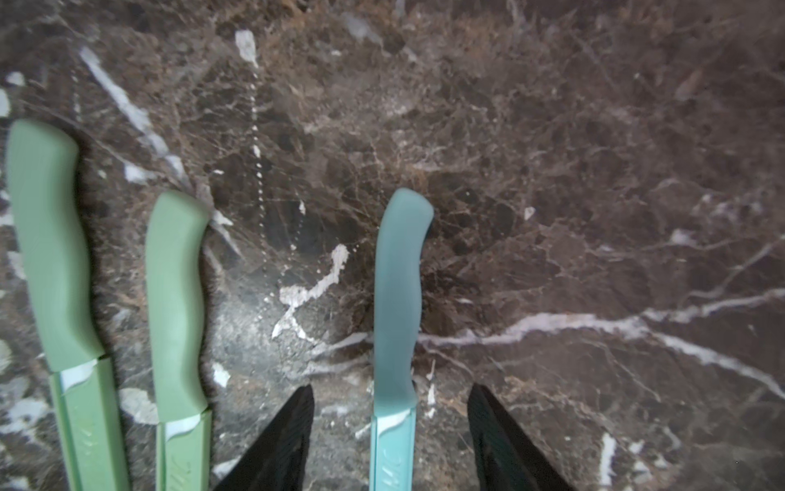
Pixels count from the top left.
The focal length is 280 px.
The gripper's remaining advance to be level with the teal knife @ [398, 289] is 2.7 centimetres.
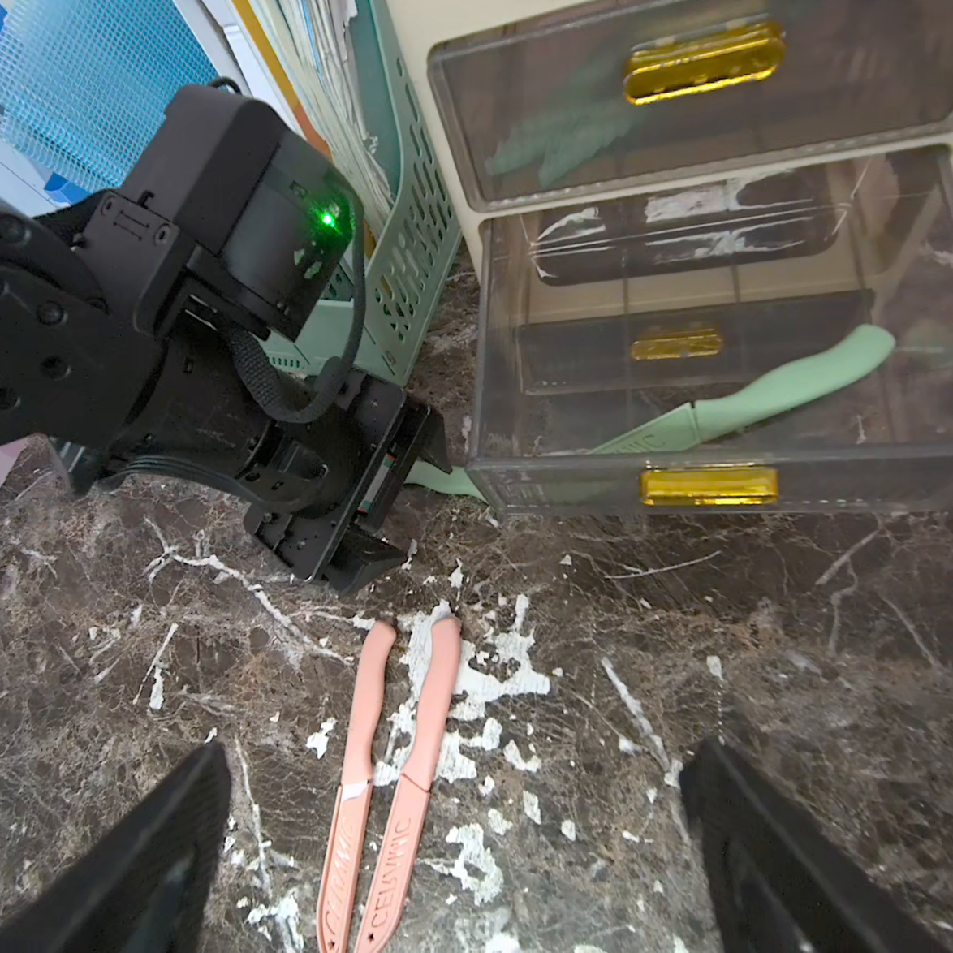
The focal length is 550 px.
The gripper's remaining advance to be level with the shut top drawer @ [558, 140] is 18.9 centimetres.
